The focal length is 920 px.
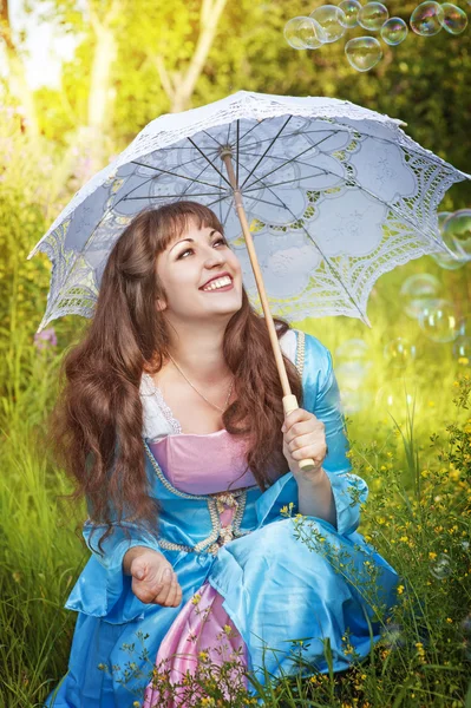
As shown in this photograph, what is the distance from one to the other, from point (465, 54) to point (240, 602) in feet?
28.3

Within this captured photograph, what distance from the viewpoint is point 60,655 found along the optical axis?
113 inches

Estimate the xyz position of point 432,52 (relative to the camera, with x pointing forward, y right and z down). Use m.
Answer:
(10.23, 2.18, -3.34)

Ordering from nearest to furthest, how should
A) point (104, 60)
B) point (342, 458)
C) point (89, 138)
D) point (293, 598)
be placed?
point (293, 598), point (342, 458), point (89, 138), point (104, 60)

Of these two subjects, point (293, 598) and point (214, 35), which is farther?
point (214, 35)

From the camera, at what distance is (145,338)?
2637mm

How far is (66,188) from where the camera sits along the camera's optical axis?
5.92 metres

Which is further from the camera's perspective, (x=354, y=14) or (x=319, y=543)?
(x=354, y=14)

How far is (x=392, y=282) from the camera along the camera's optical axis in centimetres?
642

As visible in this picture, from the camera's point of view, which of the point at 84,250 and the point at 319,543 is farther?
the point at 84,250

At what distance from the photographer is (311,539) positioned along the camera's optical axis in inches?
83.0

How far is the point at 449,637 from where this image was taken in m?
2.02

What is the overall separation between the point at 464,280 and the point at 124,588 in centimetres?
426

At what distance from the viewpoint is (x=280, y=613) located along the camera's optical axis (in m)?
2.13

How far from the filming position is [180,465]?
245 centimetres

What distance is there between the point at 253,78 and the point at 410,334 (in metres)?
8.84

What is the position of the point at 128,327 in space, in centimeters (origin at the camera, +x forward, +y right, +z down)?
(262, -31, -8)

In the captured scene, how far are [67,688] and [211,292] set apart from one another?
115cm

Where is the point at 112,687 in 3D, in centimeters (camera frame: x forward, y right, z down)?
(241, -32, 87)

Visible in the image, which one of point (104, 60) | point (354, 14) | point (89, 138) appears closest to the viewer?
point (354, 14)

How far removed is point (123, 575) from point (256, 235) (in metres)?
1.10

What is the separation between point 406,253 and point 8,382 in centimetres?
222

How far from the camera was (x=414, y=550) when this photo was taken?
2117 mm
